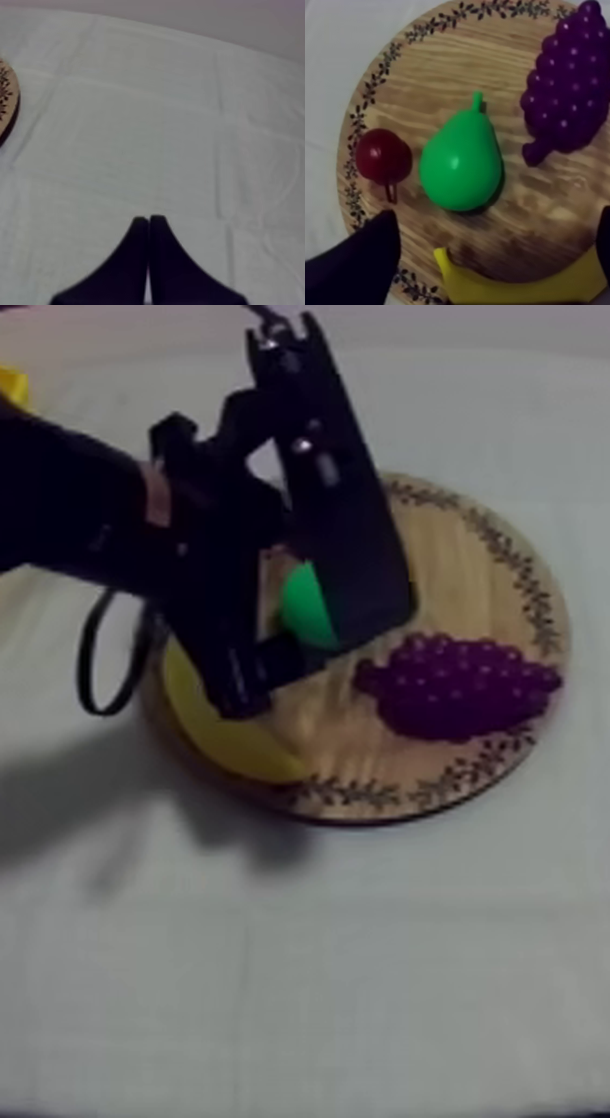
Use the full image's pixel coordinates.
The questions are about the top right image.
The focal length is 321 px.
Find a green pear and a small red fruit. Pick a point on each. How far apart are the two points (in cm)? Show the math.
Green pear: at (461, 160), depth ≈ 23.5 cm
Small red fruit: at (382, 156), depth ≈ 27.5 cm
Difference in the image plane ≈ 7.6 cm
Depth difference = 27.5 - 23.5 = 4.0 cm
Distance = √(difference in the image plane² + depth difference²) = √(7.6² + 4.0²) = 8.6 cm
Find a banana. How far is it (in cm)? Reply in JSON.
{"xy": [523, 287], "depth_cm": 22.4}
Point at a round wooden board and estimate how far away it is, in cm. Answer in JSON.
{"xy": [425, 68], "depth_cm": 32.7}
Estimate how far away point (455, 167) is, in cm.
23.4
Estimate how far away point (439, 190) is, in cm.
23.8
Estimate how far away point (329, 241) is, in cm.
33.6
